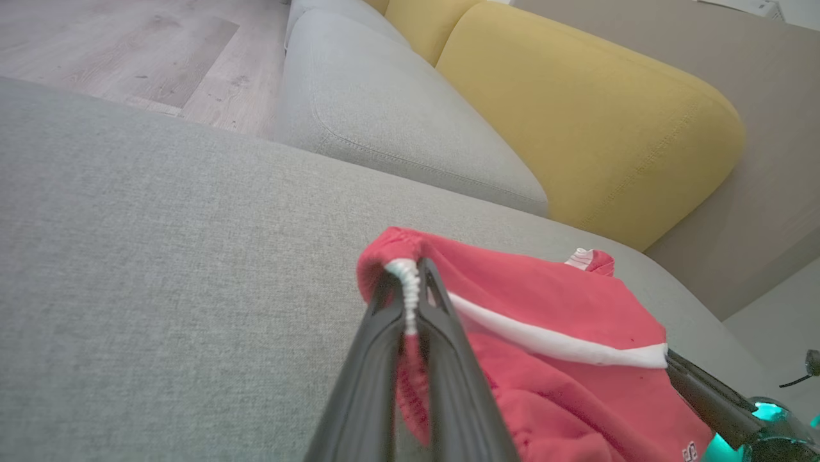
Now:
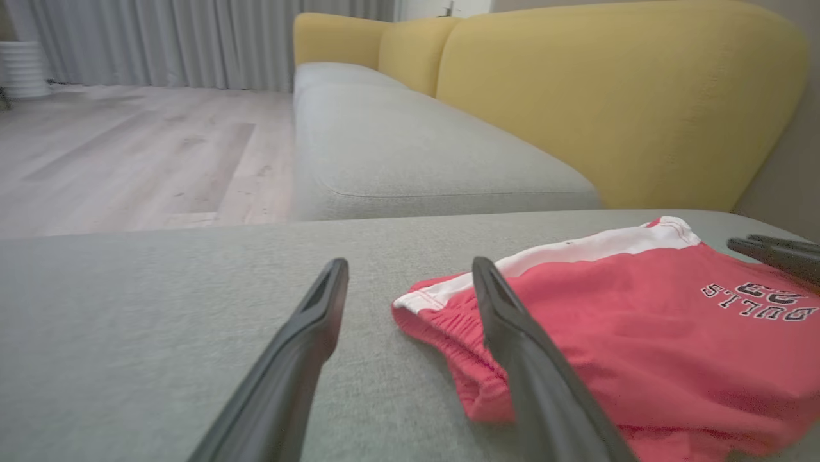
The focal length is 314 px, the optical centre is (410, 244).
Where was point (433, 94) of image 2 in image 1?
[434, 63]
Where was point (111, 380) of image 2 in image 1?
[156, 232]
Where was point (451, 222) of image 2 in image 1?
[433, 191]
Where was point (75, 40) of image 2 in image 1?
out of view
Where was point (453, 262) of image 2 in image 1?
[431, 222]
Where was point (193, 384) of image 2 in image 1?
[228, 253]
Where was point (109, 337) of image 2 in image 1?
[147, 198]
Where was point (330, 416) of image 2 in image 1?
[334, 300]
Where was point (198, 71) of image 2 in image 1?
out of view
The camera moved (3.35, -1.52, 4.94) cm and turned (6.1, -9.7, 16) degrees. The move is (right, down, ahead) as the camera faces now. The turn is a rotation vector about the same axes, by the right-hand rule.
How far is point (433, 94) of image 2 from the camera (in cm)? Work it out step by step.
Same point in image 1: (434, 63)
Lens distortion: small
Corrected for the turn = (434, 63) rotated by (-6.1, 9.7, -16) degrees = (440, 96)
Shift in x = 440 − 433 = 7 px, too small to triangulate
Depth ≈ 148.0 cm
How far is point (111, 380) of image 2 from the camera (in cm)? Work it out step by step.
Same point in image 1: (156, 232)
Lens distortion: too large to triangulate
Depth ≈ 13.6 cm
